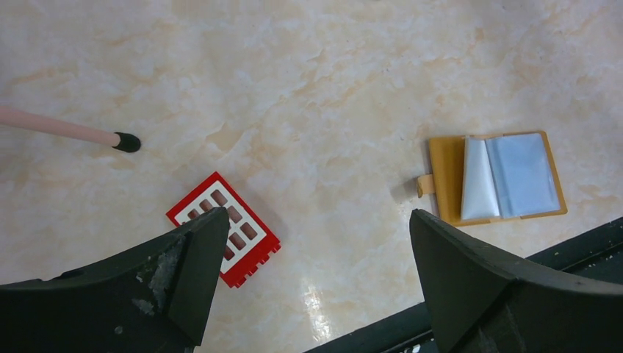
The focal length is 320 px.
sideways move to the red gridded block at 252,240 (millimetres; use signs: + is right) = -62
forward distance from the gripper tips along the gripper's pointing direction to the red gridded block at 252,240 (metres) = 0.068
